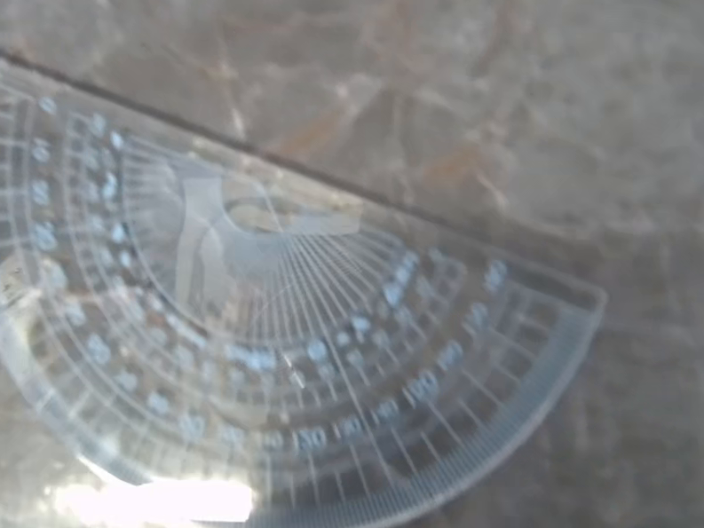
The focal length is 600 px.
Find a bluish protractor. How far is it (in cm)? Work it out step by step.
Location: (241, 326)
Edge pixels: (170, 483), (292, 171)
Span in the image = √((292 − 170)² + (483 − 171)²) = 335 px
True span ≈ 5.4 cm
Depth = focal length × true span ÷ span in the image = 600 × 5.4 ÷ 335 = 9.7 cm
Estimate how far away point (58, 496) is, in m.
0.11
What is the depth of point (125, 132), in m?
0.10
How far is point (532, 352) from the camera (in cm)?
9.2
